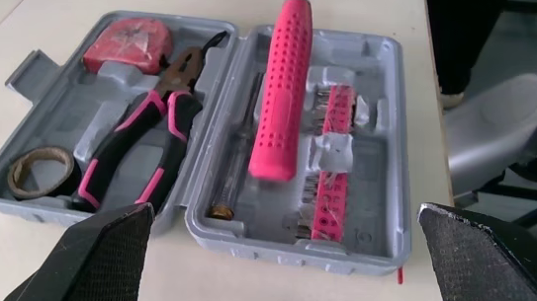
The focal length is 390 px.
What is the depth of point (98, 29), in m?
0.320
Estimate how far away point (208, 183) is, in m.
0.227
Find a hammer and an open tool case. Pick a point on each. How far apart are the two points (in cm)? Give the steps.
Hammer: at (281, 88), depth ≈ 20.5 cm
Open tool case: at (281, 251), depth ≈ 20.1 cm
Gap in the image plane ≈ 8.5 cm
Depth gap = 20.5 - 20.1 = 0.4 cm
Straight-line distance = sqrt(gap in the image plane^2 + depth gap^2) = sqrt(8.5^2 + 0.4^2) = 8.5 cm
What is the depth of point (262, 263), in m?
0.220
